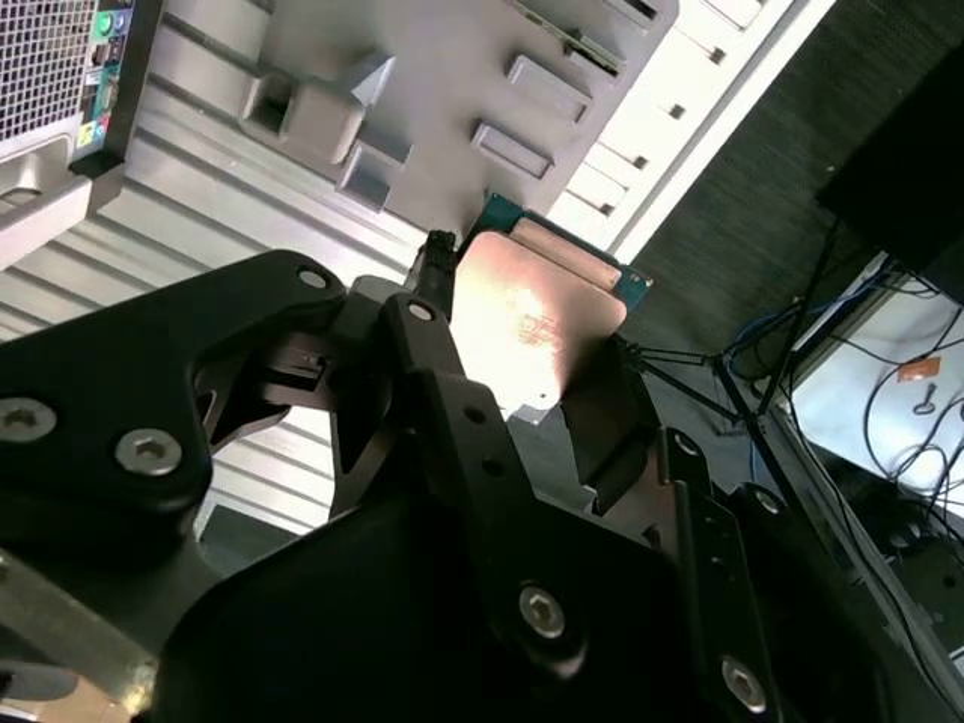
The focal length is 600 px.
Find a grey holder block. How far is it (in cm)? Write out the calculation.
Position in the image: (544, 86)
Opposite edges: (511, 67), (584, 114)
Apparent size = √((584 - 511)² + (114 - 67)²) = 87 px
Physical size ≈ 5.6 cm
Distance from the camera = focal length · physical size / apparent size = 600 · 5.6 / 87 = 38.6 cm
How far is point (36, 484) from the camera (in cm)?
5.5
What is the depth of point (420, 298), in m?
0.113
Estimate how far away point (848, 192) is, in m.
1.182
